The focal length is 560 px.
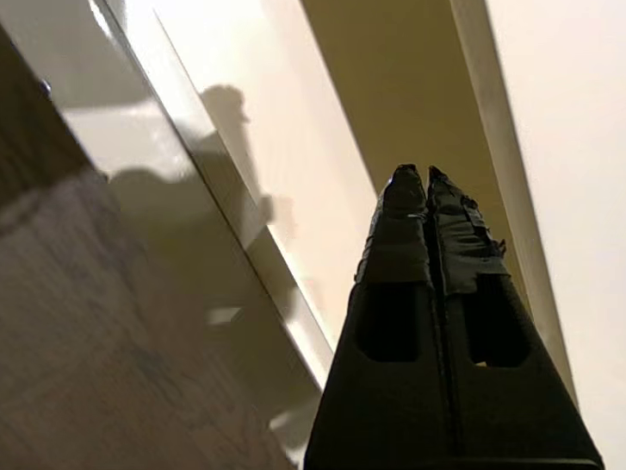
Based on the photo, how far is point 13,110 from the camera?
49.2 centimetres

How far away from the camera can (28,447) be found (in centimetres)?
60.8

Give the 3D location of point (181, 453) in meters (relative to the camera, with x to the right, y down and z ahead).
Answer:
(-0.153, 0.257, 0.678)

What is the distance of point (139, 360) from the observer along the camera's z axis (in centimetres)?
61.7

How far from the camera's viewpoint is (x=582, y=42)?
0.537 feet

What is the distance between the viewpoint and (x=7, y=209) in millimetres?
519

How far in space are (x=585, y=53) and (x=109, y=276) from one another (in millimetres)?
508

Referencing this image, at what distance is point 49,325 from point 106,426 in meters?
0.14

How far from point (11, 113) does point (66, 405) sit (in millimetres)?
302

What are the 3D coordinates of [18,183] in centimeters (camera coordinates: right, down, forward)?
(-25.8, -4.6, 51.4)

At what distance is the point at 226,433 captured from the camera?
27.21 inches

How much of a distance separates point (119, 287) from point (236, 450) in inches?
10.55

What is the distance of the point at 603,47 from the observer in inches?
6.36

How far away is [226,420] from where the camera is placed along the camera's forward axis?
2.247ft

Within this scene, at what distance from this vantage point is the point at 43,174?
519 millimetres

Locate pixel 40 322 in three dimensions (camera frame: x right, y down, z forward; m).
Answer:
(-0.261, 0.084, 0.565)
